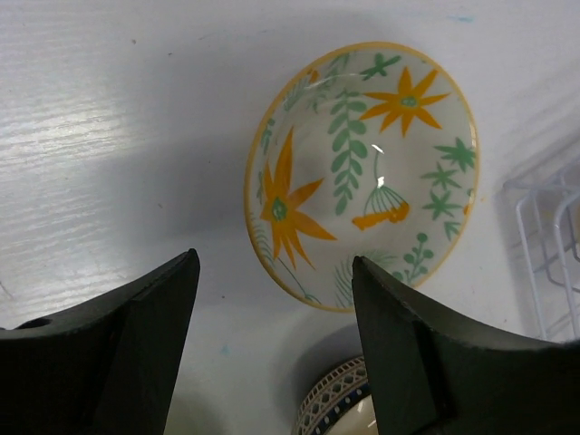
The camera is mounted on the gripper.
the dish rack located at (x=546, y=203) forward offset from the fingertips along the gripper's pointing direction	4 in
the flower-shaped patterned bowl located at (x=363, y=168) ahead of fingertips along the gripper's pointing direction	3 in
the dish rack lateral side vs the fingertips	Right
